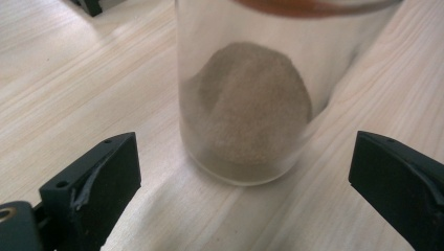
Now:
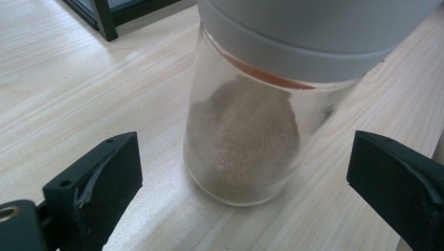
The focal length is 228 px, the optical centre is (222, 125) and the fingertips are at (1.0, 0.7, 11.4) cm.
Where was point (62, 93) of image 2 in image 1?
[45, 76]
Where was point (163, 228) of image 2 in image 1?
[165, 214]
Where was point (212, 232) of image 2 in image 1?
[218, 215]
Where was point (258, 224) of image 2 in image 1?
[268, 204]
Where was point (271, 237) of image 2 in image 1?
[284, 217]
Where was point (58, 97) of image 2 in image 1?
[41, 81]
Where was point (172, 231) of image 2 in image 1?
[174, 217]
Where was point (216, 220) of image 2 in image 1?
[222, 202]
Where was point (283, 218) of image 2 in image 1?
[296, 195]
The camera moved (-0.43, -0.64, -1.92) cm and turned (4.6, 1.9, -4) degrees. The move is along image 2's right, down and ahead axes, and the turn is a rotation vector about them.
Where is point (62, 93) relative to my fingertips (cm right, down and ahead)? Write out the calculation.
Match in image 1: (45, 76)
Lens distortion: small
With the camera's turn undone = (45, 76) rotated by (-4.6, -1.9, 4) degrees = (39, 81)
Shift in x = 39 - 62 = -23 px
Pixels from centre = 39 - 222 = -183 px
Depth = (focal length * move right - pixels from centre * move ahead) / shift = (228 * (-0.43) - (-183) * (-1.92)) / (-23) = (-98.04 - 351.36) / (-23) = -449.4 / (-23) = 19.5 cm
Right of the camera = (x - centre x) * depth / focal length = (62 - 222) * 19.5 / 228 = -13.7 cm
Down from the camera = (y - centre y) * depth / focal length = (93 - 125) * 19.5 / 228 = -2.7 cm
From the fingertips = (right, down, depth) - fingertips = (-13.7, -2.7, 19.5) - (1.0, 0.7, 11.4) = (-14.7, -3.4, 8.1) cm
Between the fingers? no
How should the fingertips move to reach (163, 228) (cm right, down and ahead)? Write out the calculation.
Match in image 1: (165, 214)
Lens distortion: small
With the camera's turn undone = (165, 214) rotated by (-4.6, -1.9, 4) degrees = (148, 232)
Shift in x = 148 - 163 = -15 px
Pixels from centre = 148 - 222 = -74 px
Depth = (focal length * move right - pixels from centre * move ahead) / shift = (228 * (-0.43) - (-74) * (-1.92)) / (-15) = (-98.04 - 142.08) / (-15) = -240.12 / (-15) = 16.0 cm
Right of the camera = (x - centre x) * depth / focal length = (163 - 222) * 16.0 / 228 = -4.1 cm
Down from the camera = (y - centre y) * depth / focal length = (228 - 125) * 16.0 / 228 = 7.2 cm
From the fingertips = (right, down, depth) - fingertips = (-4.1, 7.2, 16.0) - (1.0, 0.7, 11.4) = (-5.1, 6.5, 4.6) cm
Between the fingers? no
